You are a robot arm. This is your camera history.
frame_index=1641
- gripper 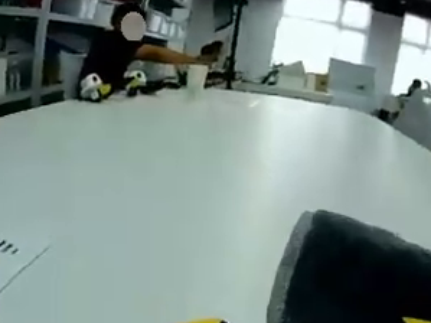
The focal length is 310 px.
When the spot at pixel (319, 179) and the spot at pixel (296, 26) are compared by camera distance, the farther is the spot at pixel (296, 26).
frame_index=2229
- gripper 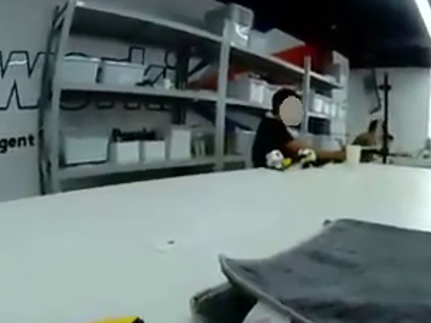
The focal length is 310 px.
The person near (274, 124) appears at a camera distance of 89.3 inches.
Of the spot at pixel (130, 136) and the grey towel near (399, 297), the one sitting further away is the spot at pixel (130, 136).
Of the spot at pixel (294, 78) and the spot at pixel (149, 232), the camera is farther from the spot at pixel (294, 78).
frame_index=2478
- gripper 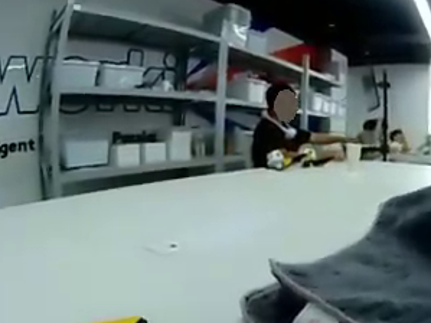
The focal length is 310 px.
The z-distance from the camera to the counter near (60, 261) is 15.4 inches.
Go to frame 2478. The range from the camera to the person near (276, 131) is 85.3 inches.
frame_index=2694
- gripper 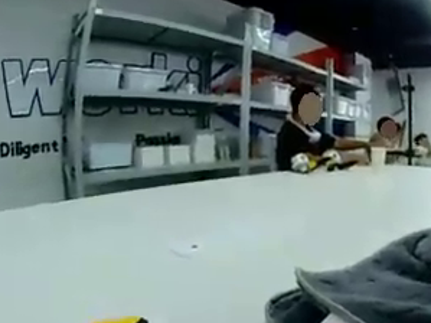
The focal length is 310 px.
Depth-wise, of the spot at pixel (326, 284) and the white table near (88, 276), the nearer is the spot at pixel (326, 284).
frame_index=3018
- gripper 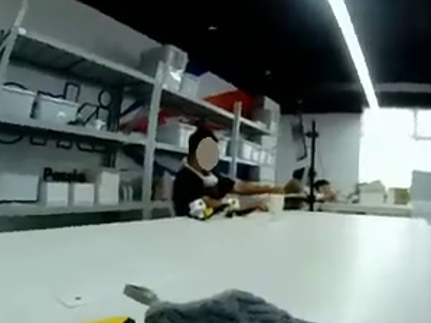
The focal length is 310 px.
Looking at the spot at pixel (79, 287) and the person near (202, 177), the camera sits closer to the spot at pixel (79, 287).
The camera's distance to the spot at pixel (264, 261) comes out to 26.4 inches.
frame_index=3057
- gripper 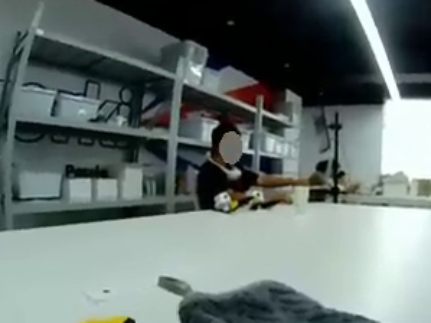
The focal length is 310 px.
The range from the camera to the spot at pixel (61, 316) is 12.5 inches.
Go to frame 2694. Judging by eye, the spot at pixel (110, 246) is 18.4 inches from the camera.
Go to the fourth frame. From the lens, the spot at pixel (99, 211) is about 28.6 inches away.
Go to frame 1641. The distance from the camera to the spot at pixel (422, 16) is 177.3 inches.
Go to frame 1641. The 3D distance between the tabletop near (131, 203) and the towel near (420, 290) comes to 9.6 inches.
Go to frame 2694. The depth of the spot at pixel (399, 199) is 28.4 inches.
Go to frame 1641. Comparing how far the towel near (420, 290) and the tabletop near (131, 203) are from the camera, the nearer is the towel.
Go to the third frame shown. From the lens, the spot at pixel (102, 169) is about 86.1 inches away.
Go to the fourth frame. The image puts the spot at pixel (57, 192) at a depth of 89.7 inches.
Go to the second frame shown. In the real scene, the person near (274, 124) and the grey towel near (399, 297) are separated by 83.8 inches, point to point.
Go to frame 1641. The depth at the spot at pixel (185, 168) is 15.1 inches.
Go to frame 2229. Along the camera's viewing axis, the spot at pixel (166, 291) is 11.8 inches out.
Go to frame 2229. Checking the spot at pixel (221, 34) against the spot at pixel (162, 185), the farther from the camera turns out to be the spot at pixel (221, 34).
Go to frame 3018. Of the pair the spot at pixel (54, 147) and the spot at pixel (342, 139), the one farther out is the spot at pixel (342, 139).
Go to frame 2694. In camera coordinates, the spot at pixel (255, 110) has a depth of 136.2 inches.
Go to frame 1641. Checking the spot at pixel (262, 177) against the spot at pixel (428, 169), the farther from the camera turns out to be the spot at pixel (428, 169).
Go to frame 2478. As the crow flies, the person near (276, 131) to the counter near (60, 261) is 75.9 inches.
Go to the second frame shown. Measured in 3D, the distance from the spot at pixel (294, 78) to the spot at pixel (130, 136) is 100.1 inches.
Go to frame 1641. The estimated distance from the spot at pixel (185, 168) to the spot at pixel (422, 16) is 251.4 inches.
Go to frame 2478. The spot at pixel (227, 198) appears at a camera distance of 31.4 inches.
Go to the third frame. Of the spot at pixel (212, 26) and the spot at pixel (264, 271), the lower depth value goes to the spot at pixel (264, 271).
